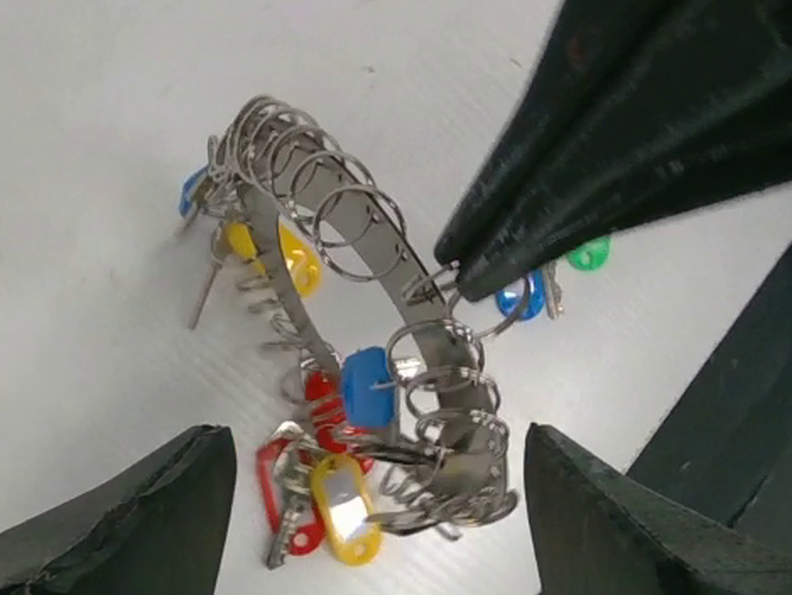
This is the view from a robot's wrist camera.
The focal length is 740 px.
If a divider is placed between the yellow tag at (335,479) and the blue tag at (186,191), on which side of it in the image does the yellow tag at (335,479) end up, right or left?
Right

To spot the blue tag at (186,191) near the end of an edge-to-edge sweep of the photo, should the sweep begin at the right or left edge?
Right

